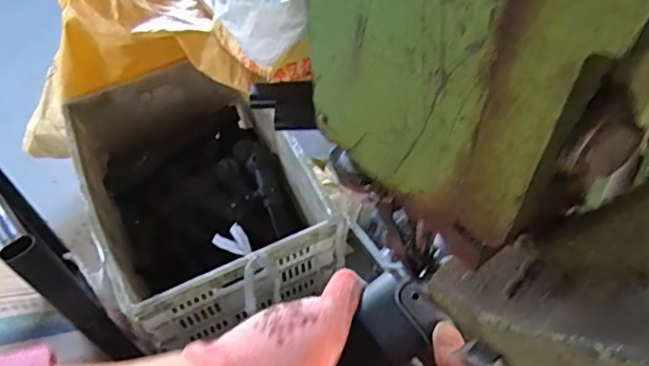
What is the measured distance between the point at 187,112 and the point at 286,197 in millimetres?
411

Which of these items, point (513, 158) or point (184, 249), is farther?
point (184, 249)

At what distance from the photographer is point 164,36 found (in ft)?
4.166

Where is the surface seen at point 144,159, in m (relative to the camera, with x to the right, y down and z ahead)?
(-0.494, -0.064, 1.497)

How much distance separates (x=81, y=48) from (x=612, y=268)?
4.434ft

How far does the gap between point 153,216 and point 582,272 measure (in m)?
1.380

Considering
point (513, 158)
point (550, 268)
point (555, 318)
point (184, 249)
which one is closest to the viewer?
point (513, 158)

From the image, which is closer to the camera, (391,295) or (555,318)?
(555,318)

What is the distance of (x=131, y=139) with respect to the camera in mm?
1525

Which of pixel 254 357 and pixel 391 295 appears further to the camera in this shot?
pixel 391 295

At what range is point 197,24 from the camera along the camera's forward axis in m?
1.324

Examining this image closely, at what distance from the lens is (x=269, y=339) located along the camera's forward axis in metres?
0.320

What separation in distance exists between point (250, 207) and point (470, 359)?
1.239 metres

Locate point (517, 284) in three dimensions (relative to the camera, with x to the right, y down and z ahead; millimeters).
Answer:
(75, 39, 211)

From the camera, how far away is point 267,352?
12.23 inches

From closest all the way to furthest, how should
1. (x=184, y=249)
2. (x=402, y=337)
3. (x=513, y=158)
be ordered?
(x=513, y=158)
(x=402, y=337)
(x=184, y=249)

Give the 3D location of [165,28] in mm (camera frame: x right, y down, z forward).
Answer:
(-367, -356, 1256)

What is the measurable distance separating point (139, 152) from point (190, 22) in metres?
0.407

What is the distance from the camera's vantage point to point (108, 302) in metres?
1.119

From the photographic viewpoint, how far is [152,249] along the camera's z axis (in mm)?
1426

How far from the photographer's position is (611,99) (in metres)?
0.134

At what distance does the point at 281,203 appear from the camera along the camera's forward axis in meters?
1.414

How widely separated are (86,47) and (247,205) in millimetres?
543
